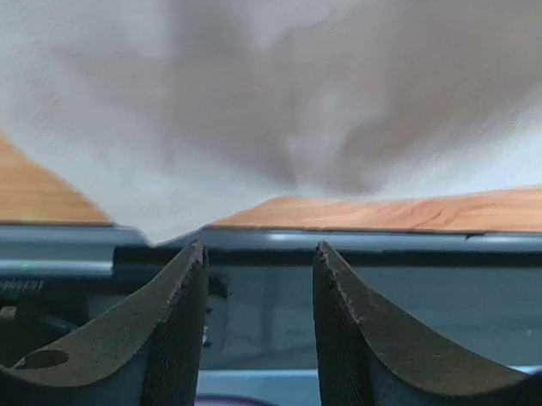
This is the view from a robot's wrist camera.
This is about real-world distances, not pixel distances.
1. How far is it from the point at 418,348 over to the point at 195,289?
44 millimetres
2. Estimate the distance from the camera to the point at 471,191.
About 225 millimetres.
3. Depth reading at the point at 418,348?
Its depth is about 80 millimetres.
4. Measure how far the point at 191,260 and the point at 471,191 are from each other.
They're about 141 millimetres apart.
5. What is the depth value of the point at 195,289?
Approximately 107 millimetres.
